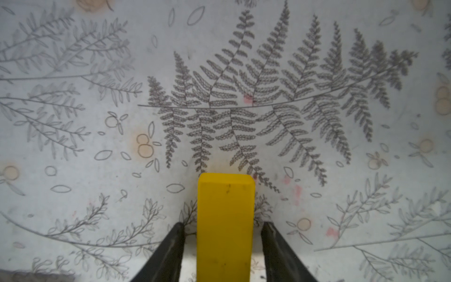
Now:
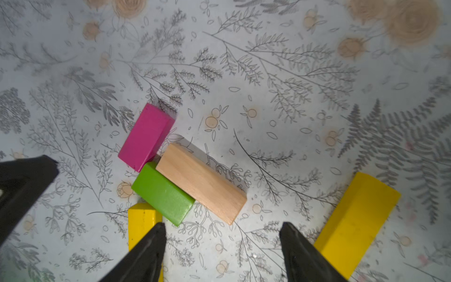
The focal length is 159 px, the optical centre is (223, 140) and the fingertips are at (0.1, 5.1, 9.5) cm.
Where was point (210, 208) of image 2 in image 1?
out of view
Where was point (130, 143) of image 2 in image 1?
out of view
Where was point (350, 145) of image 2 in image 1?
[174, 141]
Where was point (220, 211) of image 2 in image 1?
out of view
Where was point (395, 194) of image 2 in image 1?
[247, 187]
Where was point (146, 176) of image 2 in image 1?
out of view
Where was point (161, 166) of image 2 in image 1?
out of view
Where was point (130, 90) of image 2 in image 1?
out of view
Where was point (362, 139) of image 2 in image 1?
[185, 124]
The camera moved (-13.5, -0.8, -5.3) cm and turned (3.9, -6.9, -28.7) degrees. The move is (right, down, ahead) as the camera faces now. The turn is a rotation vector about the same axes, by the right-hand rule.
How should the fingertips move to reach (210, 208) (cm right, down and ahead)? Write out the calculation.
Same point in image 1: out of view, so can't triangulate
Estimated depth: about 15.1 cm
Right of the camera: about -1.2 cm
Down from the camera: about 6.0 cm
Offset = (right, down, depth) - fingertips = (-1.2, 6.0, 15.1) - (0.1, 5.1, 9.5) = (-1.3, 0.9, 5.6) cm
Would the fingertips close on that exact spot? no
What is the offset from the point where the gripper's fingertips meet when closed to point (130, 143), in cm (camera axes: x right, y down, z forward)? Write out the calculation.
Same point in image 1: out of view, so can't triangulate
Estimated depth: about 16.0 cm
Right of the camera = (x - centre x) * depth / focal length = (130 - 223) * 16.0 / 159 = -9.4 cm
Down from the camera = (y - centre y) * depth / focal length = (143 - 140) * 16.0 / 159 = 0.3 cm
Offset = (right, down, depth) - fingertips = (-9.4, 0.3, 16.0) - (0.1, 5.1, 9.5) = (-9.5, -4.8, 6.5) cm
Would the fingertips close on that exact spot? no
